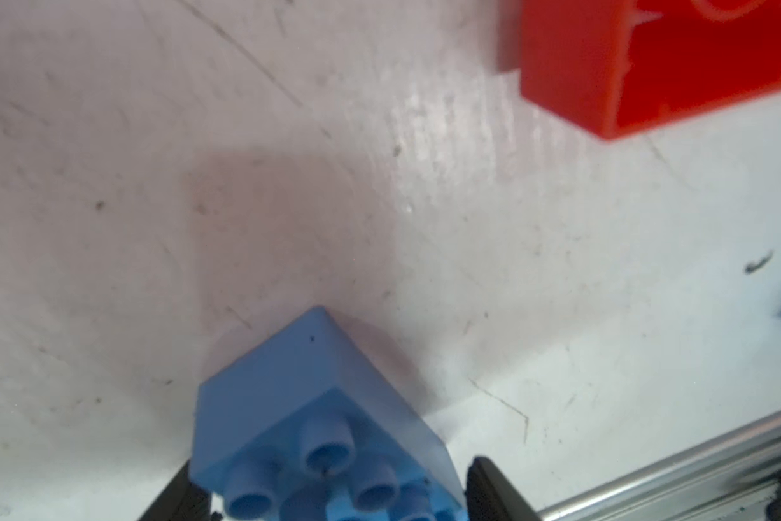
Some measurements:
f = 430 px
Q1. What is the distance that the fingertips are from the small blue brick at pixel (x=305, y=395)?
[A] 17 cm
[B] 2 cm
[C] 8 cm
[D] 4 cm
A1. D

